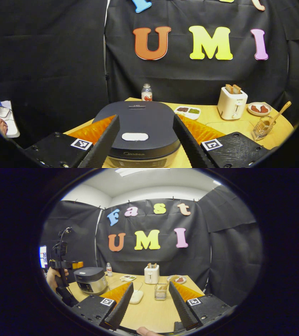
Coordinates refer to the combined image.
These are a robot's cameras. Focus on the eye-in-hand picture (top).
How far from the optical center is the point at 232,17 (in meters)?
0.570

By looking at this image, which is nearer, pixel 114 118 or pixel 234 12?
pixel 114 118

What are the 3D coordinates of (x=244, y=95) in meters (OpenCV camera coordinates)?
(0.468, 0.087, 0.426)

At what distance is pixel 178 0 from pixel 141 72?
750 mm

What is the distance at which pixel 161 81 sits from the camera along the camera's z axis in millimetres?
862

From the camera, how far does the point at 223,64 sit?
2.295 feet

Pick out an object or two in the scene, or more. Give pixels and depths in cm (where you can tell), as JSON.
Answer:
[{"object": "divided dish", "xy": [187, 111], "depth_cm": 63.7}, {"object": "white toaster", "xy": [232, 103], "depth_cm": 44.2}, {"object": "bottle", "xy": [146, 93], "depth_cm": 64.8}, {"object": "small plate", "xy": [258, 108]}, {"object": "wooden spoon", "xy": [283, 110]}, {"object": "wire chopstick holder", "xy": [261, 129]}]

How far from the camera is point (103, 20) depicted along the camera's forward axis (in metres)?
0.853

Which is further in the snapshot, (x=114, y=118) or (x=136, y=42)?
(x=136, y=42)

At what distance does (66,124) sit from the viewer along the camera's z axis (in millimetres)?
739

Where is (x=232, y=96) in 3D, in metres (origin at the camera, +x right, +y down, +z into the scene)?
(0.397, 0.087, 0.447)

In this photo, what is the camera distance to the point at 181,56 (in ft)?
2.557

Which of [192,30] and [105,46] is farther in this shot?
[105,46]

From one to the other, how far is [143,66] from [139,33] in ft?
1.036

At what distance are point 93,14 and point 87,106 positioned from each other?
0.931 m

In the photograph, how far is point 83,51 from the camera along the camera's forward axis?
787mm

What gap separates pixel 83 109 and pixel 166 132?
898 millimetres

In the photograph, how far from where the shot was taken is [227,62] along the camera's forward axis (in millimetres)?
689
